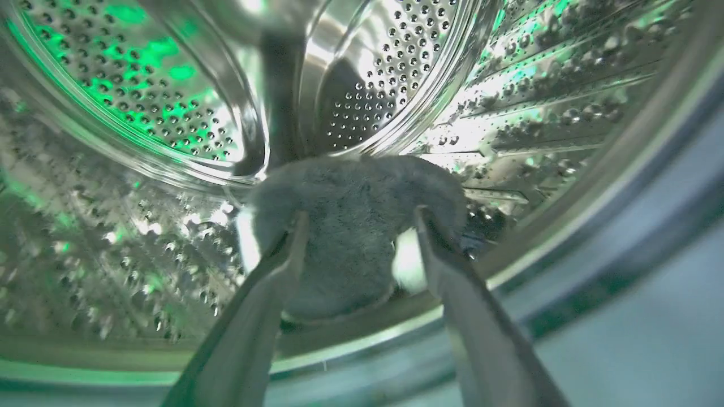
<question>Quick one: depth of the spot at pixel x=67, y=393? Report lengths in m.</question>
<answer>0.104</answer>
